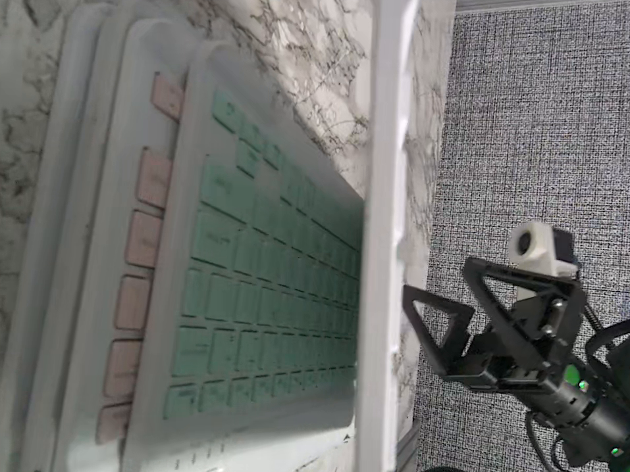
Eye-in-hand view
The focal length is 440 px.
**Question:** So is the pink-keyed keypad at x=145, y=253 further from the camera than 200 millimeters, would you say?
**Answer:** nope

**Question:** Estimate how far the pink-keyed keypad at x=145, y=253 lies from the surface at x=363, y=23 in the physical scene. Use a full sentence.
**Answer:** The distance of the surface at x=363, y=23 from the pink-keyed keypad at x=145, y=253 is about 299 millimeters.

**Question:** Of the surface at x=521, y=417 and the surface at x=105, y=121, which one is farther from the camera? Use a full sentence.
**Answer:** Between the surface at x=105, y=121 and the surface at x=521, y=417, the greater distance from the camera belongs to the surface at x=521, y=417.

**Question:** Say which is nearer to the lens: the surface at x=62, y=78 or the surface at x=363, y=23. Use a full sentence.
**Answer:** Comparing the surface at x=62, y=78 with the surface at x=363, y=23, the nearer to the camera is the surface at x=62, y=78.

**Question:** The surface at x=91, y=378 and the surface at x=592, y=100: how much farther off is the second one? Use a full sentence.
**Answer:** Behind the surface at x=91, y=378, at a greater camera distance, sits the surface at x=592, y=100, by 610 millimeters.

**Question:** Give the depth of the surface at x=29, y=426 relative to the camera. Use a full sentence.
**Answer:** Measured from the camera, the surface at x=29, y=426 is 117 millimeters away.

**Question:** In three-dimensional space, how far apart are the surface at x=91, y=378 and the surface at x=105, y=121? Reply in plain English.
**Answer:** Straight-line distance, the surface at x=91, y=378 to the surface at x=105, y=121: 62 millimeters.

